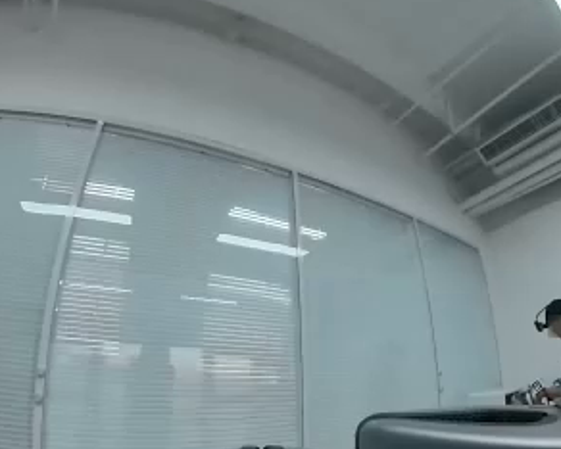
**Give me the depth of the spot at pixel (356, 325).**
roughly 4.7 feet

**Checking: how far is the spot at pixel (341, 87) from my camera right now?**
roughly 8.2 feet

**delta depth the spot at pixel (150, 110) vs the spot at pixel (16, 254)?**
roughly 2.0 feet

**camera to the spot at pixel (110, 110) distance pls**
roughly 4.5 feet

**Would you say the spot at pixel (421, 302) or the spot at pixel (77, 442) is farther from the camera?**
the spot at pixel (421, 302)

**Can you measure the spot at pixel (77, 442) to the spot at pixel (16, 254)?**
roughly 2.5 feet

